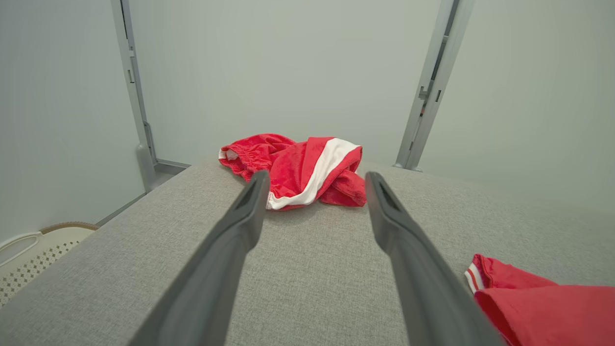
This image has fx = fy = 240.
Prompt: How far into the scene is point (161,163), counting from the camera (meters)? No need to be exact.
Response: It's roughly 1.03 meters from the lens.

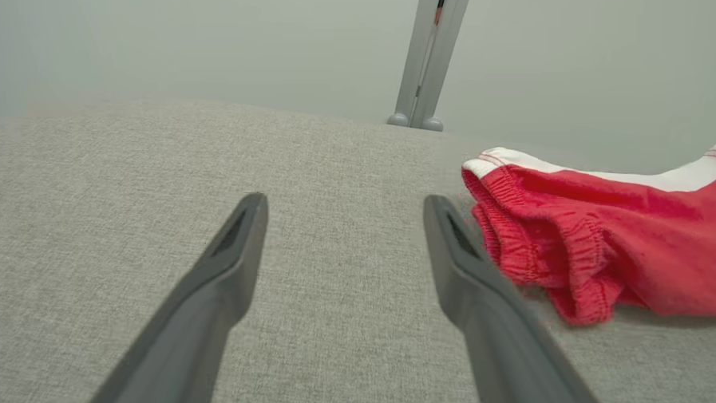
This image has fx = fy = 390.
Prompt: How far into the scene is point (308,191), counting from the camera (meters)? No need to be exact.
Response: It's roughly 0.28 meters from the lens.

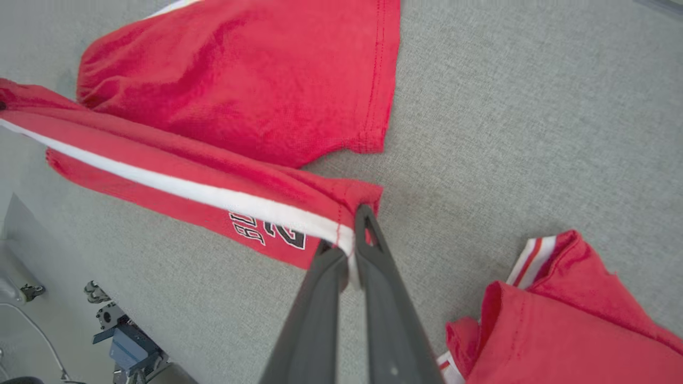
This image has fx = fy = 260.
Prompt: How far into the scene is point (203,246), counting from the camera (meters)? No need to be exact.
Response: It's roughly 0.25 meters from the lens.

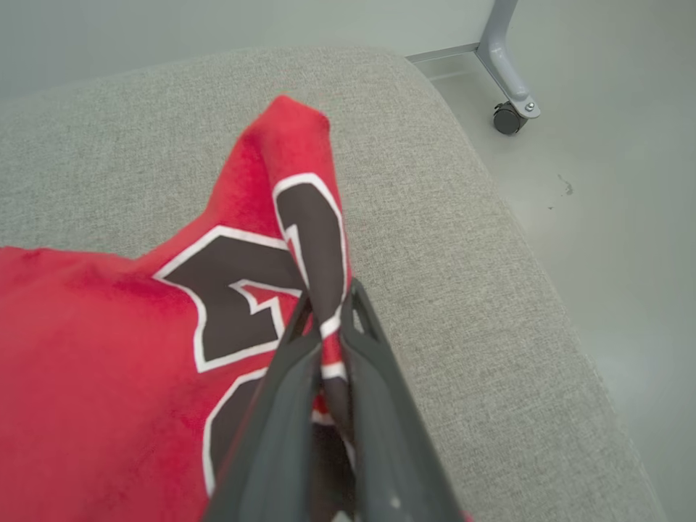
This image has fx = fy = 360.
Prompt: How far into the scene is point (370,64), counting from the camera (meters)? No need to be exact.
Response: It's roughly 0.26 meters from the lens.

